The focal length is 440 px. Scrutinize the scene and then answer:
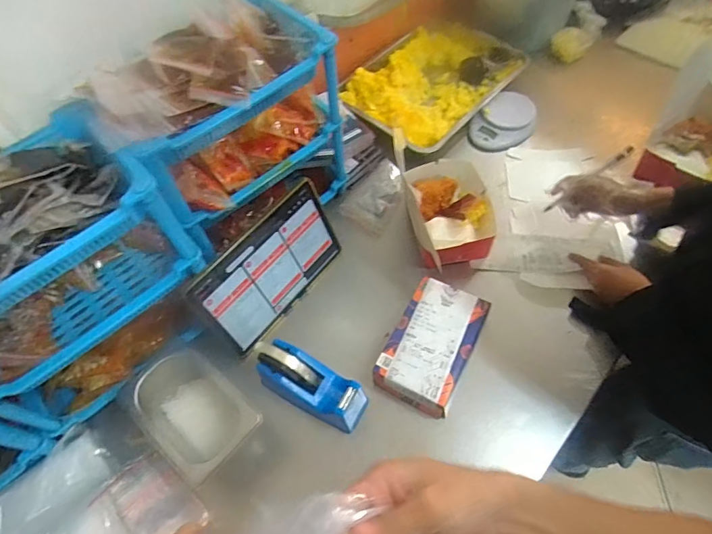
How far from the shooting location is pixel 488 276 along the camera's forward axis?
746mm

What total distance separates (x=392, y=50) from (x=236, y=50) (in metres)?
0.572

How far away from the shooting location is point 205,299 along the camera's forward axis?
0.620 m

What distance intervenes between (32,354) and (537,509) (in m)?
0.592

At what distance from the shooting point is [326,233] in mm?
751

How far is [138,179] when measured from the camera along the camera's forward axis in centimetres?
46.9

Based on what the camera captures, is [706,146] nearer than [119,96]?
No

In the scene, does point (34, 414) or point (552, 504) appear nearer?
point (552, 504)

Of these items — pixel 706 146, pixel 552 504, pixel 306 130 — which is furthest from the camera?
pixel 706 146

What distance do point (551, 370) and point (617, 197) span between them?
284 mm

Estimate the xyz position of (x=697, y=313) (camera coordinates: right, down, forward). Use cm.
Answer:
(63.8, 8.8, 82.7)

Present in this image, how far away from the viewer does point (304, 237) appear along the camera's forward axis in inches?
28.20

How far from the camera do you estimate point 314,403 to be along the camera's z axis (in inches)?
24.10

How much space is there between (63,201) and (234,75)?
0.251m

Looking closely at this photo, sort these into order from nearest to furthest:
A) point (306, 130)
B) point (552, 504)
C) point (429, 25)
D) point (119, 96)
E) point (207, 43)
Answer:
point (552, 504) < point (119, 96) < point (207, 43) < point (306, 130) < point (429, 25)

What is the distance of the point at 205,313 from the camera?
627 millimetres

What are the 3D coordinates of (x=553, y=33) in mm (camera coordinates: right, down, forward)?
(463, -546, 1036)

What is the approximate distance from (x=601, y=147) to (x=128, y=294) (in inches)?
34.33

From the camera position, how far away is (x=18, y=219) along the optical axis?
1.524 ft

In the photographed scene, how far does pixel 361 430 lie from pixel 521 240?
424 mm

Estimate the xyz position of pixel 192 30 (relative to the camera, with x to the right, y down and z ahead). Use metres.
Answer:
(-0.218, -0.317, 0.592)

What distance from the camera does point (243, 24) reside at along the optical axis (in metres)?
0.607
